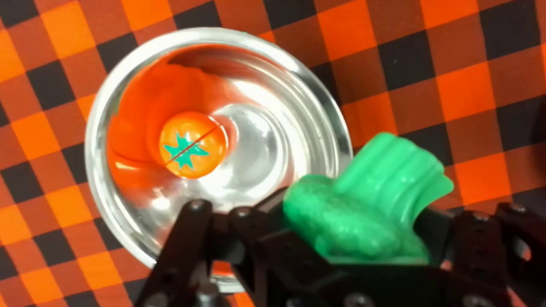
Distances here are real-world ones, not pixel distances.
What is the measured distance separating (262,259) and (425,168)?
79 millimetres

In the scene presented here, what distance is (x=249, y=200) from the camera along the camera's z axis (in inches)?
12.18

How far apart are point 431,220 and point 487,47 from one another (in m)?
0.21

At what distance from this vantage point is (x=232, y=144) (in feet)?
0.99

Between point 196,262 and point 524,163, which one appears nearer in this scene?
point 196,262

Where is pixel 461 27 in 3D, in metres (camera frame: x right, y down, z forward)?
(0.154, -0.105, 0.258)

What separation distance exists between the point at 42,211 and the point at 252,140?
10.08 inches

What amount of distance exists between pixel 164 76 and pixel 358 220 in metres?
0.20

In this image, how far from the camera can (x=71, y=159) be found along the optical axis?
0.33 metres

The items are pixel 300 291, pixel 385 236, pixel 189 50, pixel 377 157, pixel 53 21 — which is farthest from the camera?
pixel 53 21

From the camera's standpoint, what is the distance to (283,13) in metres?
0.27

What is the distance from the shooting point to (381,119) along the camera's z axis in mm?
283

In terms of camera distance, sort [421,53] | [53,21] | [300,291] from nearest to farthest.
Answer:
[300,291], [421,53], [53,21]

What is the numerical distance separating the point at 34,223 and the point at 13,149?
0.283 ft

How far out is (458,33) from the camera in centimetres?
25.9

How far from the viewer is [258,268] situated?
9.2 cm

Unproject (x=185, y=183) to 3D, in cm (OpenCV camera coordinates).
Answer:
(-8.6, 2.8, 30.4)

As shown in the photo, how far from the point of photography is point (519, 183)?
28.2 centimetres

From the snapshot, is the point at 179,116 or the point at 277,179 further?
the point at 277,179

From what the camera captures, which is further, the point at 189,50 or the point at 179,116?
the point at 179,116

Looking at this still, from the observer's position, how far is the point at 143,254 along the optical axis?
0.25 meters

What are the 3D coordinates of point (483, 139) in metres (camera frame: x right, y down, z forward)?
(0.185, -0.014, 0.277)

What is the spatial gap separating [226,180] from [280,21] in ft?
0.51
